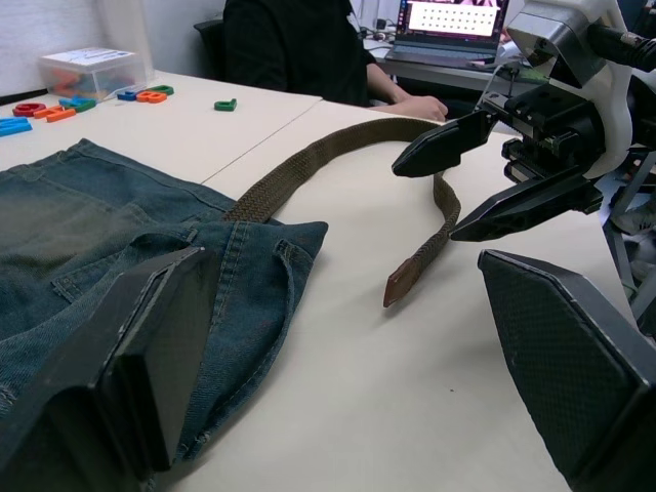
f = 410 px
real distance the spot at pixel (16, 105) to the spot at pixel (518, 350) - 0.73 m.
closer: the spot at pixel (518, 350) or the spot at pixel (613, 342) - The spot at pixel (613, 342).
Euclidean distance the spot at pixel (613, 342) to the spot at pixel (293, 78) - 0.93 m.
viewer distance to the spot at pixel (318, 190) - 0.42 m.
